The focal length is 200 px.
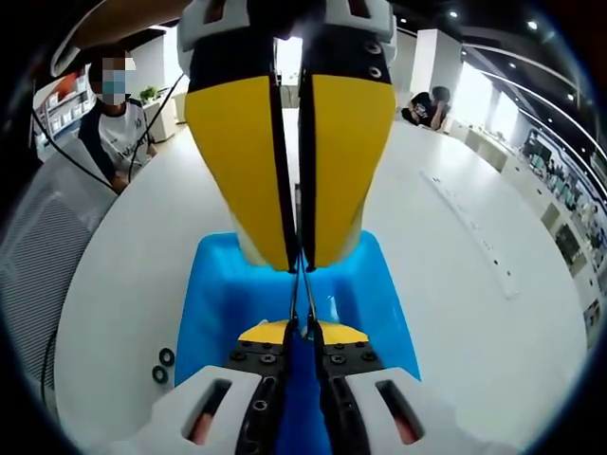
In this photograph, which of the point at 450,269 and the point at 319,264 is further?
the point at 450,269

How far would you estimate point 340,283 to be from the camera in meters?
0.16

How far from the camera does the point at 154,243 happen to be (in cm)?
18.0

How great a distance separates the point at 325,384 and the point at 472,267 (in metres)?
0.24

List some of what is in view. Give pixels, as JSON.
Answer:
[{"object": "tweezers", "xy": [296, 295]}]

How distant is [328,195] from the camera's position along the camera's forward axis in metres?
0.04

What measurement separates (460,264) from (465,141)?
3063 millimetres

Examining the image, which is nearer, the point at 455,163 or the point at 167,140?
the point at 455,163

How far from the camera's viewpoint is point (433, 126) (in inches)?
59.97

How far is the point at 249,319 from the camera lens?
13.7 cm

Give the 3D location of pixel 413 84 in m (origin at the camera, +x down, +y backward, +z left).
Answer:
(-2.705, -2.525, -1.993)

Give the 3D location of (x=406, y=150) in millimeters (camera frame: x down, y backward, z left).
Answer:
(-205, -426, -252)

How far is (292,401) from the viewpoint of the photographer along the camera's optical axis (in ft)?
0.32

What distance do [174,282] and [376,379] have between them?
0.18 meters

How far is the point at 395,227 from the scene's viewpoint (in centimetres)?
22.3

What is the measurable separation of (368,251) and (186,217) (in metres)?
0.20

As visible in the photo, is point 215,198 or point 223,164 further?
point 215,198

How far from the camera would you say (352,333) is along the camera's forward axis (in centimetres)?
8.9
